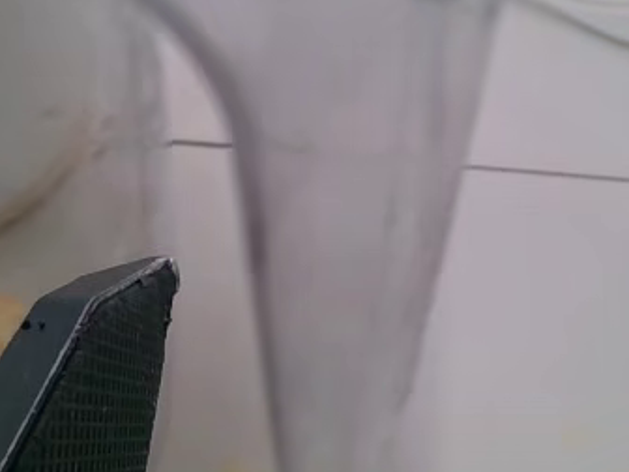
pixel (58,334) depth from viewpoint:
71 millimetres.
pixel (15,471) z-depth:
58 millimetres.
pixel (105,442) distance from pixel (53,354):
13 millimetres.
